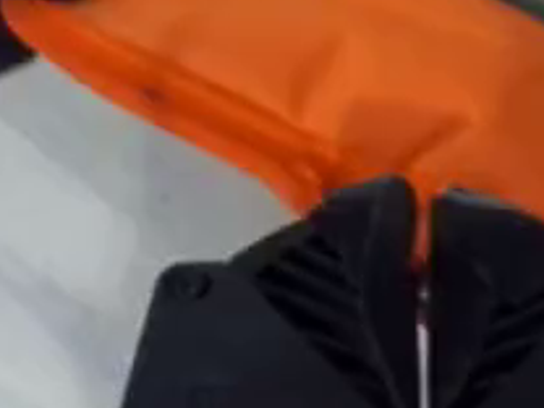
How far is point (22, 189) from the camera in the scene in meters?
0.375

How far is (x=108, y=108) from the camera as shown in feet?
1.142

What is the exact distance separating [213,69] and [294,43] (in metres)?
0.021

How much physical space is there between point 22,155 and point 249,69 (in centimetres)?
16.4

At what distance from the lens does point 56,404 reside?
0.417 m

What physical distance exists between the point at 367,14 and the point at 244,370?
133 millimetres

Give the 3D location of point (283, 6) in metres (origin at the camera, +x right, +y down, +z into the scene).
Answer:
(0.003, -0.050, 0.243)

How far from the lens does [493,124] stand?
224mm

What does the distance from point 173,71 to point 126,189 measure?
0.137 metres

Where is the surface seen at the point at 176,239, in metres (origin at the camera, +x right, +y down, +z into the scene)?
(-0.034, 0.013, 0.363)

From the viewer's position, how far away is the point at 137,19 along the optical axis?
0.784 ft

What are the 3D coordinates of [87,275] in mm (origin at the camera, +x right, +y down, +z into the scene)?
(-69, 27, 383)

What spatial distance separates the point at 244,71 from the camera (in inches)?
9.00

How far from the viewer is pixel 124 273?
1.238ft

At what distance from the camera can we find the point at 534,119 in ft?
0.737

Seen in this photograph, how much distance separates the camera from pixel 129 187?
0.359 m

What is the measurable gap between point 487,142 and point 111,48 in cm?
9.2
